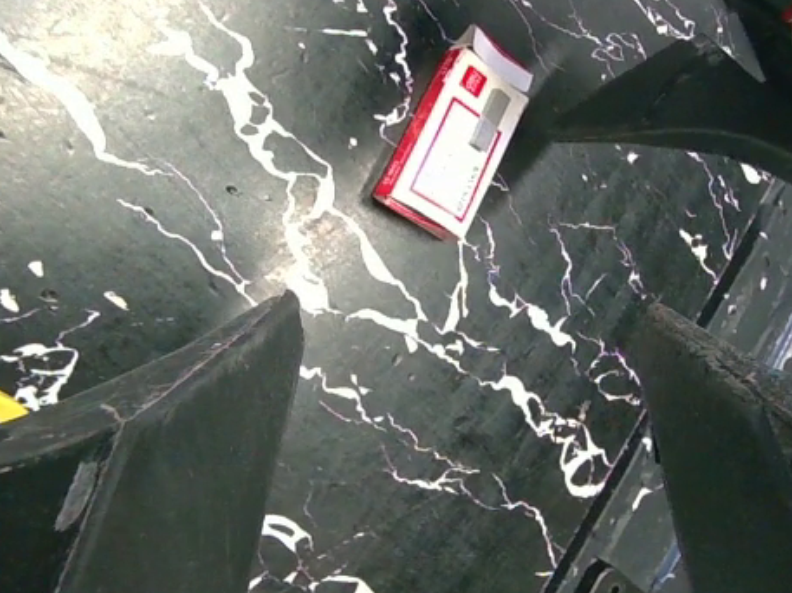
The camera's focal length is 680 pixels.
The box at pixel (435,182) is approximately 3.9 centimeters in width.
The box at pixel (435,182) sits 26.0 centimeters from the camera.
